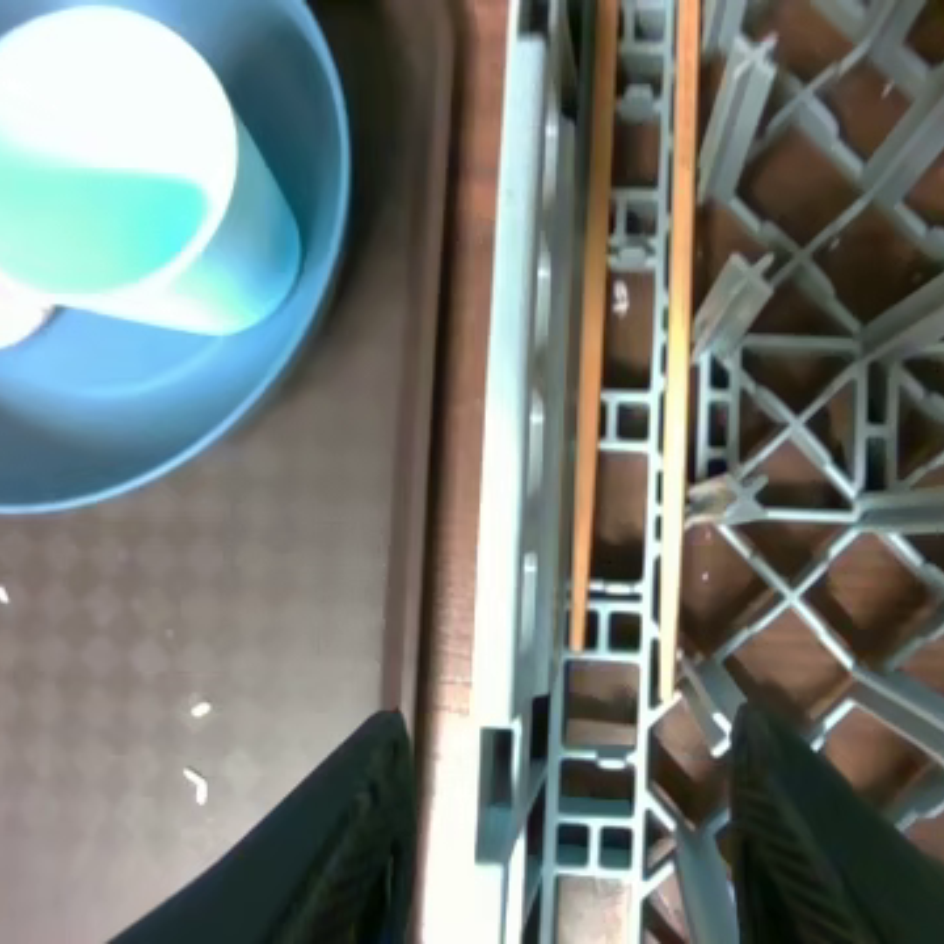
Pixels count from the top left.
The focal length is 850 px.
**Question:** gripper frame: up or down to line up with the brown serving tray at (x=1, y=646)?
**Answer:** Move down.

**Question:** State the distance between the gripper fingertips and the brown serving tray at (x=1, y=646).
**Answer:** About 0.280 metres.

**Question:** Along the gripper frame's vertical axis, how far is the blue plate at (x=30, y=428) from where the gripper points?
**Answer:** Move 0.038 metres down.

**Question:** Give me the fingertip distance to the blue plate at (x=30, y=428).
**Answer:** I'd put it at 0.273 metres.

